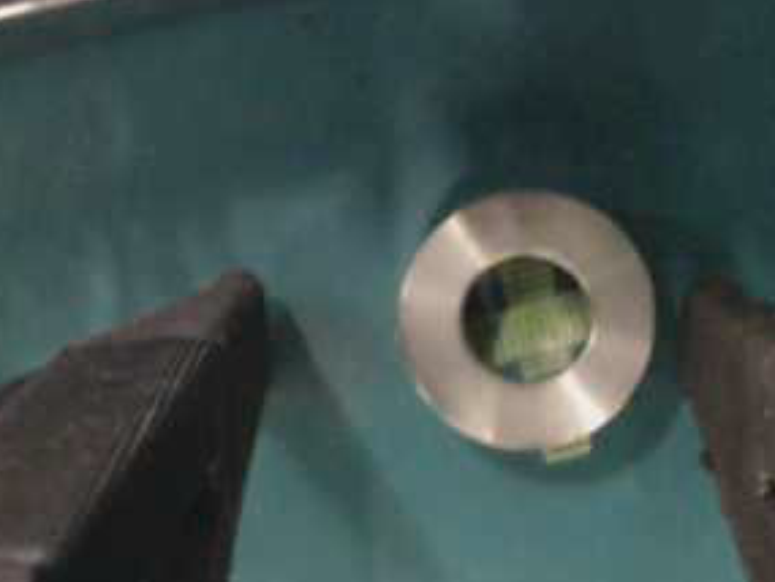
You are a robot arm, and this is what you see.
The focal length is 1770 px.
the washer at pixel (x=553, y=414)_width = 2.4 centimeters
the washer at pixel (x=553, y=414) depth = 16.6 centimeters
